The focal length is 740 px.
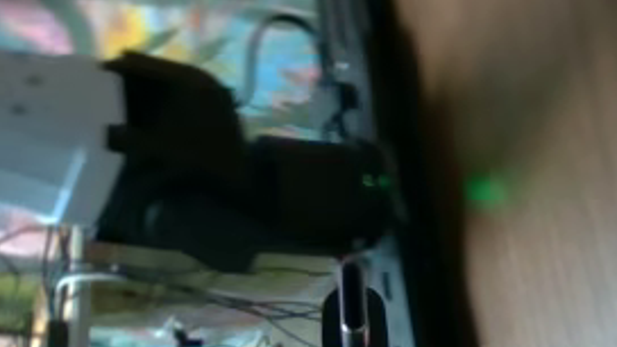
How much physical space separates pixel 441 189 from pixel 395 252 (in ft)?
0.140

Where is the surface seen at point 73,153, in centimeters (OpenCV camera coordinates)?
(-9.4, -0.8, 30.0)

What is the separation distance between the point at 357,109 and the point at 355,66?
1.10 inches

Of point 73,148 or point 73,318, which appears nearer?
point 73,148

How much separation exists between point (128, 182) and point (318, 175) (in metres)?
0.096

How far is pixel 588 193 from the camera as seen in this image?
0.289 metres

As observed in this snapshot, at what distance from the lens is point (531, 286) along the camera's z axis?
314mm

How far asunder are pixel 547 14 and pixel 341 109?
0.139 m

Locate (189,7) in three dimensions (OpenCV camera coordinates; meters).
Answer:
(-0.185, -0.261, 1.164)

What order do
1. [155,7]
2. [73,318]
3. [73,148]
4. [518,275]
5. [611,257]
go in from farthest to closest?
[73,318] > [155,7] > [518,275] > [73,148] > [611,257]

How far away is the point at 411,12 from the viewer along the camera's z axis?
0.429 metres

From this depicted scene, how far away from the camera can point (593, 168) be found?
0.289 m

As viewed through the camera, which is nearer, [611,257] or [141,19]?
[611,257]

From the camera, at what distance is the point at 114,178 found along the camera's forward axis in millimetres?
310

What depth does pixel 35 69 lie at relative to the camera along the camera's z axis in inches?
12.08

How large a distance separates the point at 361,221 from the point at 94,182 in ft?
0.434

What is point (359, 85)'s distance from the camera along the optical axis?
414 mm

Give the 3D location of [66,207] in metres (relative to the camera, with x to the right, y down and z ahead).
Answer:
(-0.098, 0.014, 0.303)

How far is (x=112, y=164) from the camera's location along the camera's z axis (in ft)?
1.013

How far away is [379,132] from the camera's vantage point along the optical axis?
1.298ft

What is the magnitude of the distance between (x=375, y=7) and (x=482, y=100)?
114mm

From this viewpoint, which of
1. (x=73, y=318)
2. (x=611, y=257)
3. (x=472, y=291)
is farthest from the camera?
(x=73, y=318)

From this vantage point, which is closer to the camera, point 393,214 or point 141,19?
point 393,214
